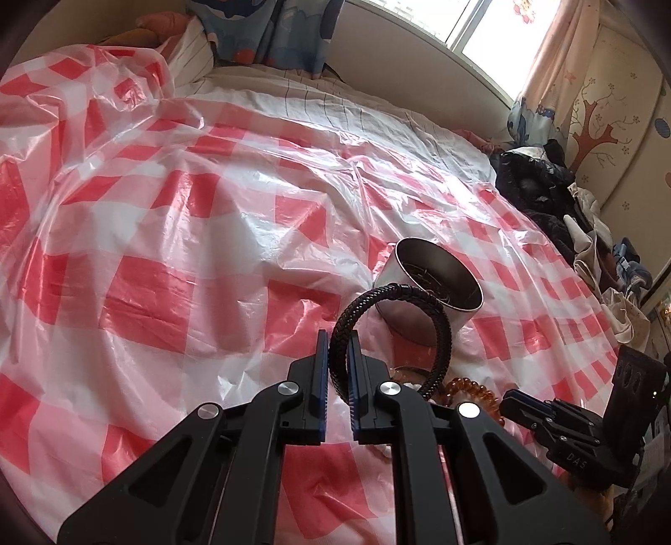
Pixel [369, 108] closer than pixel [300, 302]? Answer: No.
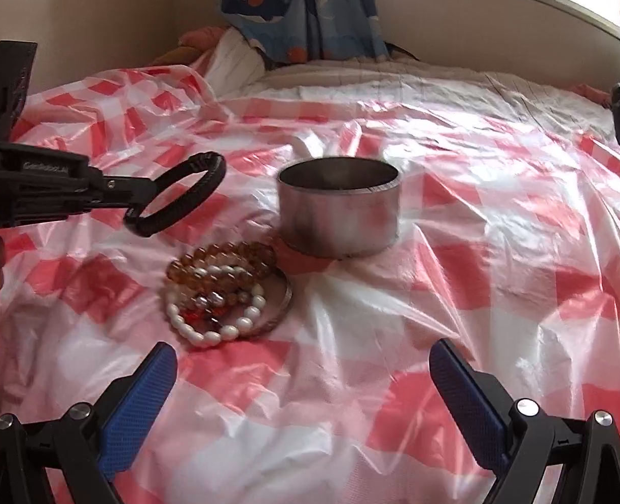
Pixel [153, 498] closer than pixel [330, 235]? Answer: Yes.
